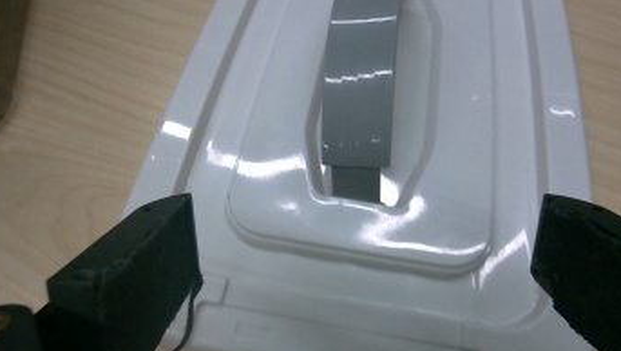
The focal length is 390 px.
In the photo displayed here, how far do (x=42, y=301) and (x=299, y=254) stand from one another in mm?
94

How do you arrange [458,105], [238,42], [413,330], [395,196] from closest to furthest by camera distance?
[413,330] → [395,196] → [458,105] → [238,42]

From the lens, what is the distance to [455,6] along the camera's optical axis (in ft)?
0.682

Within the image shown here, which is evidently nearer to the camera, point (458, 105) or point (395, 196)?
point (395, 196)

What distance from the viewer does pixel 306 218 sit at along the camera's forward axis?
0.467ft

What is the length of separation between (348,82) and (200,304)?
89mm

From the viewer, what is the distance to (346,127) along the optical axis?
5.37 inches

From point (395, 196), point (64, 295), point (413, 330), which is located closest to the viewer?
point (64, 295)

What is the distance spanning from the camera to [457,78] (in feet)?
0.603

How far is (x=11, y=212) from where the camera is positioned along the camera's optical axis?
0.162 meters

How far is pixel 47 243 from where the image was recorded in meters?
0.155

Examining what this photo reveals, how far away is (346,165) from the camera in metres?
0.140

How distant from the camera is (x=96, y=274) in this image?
60 millimetres

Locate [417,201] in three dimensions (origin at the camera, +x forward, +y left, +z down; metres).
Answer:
(0.148, -0.041, 0.010)

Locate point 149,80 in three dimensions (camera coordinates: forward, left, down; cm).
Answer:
(19.1, 7.6, -4.5)

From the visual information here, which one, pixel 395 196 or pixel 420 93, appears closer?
pixel 395 196

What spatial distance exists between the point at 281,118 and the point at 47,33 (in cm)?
13.6

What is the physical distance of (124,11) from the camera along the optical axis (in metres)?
0.215

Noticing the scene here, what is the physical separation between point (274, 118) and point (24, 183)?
0.106 metres

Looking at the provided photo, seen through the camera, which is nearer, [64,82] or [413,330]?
[413,330]

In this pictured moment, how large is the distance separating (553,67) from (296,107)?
0.121 meters

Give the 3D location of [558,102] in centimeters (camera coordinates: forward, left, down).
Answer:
(16.9, -11.0, -3.3)

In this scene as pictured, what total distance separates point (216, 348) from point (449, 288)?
0.080 meters
